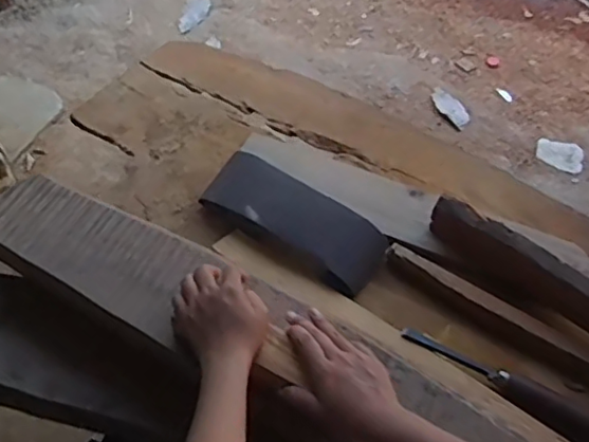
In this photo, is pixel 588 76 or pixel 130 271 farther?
pixel 588 76

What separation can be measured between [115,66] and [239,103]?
1.209 meters

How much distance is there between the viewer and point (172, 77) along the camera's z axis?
1.123 meters

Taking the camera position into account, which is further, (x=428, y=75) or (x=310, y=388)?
(x=428, y=75)

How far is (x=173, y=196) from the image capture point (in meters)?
0.975

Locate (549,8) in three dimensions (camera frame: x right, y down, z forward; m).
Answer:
(1.025, -0.853, 2.541)

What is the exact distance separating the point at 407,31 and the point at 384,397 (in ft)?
6.709

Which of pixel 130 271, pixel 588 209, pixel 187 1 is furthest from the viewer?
pixel 187 1

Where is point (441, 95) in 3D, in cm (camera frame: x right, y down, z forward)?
(50.3, -42.9, 216.4)

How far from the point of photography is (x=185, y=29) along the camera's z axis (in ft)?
7.620

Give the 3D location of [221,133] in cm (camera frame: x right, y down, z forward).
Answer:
(-12.0, -14.4, 104.2)

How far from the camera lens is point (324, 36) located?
2.358 m

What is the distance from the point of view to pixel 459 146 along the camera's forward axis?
2049mm

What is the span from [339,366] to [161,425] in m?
0.229

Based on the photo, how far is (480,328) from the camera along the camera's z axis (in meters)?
0.848

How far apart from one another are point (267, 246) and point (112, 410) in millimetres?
311

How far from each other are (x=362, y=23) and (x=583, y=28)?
87.6cm

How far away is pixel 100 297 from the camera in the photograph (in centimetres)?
69.1

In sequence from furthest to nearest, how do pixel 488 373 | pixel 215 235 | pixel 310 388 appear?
pixel 215 235, pixel 488 373, pixel 310 388

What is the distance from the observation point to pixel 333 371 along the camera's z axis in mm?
582

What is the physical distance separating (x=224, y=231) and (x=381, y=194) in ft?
0.797

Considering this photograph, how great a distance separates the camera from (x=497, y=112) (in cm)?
213.8
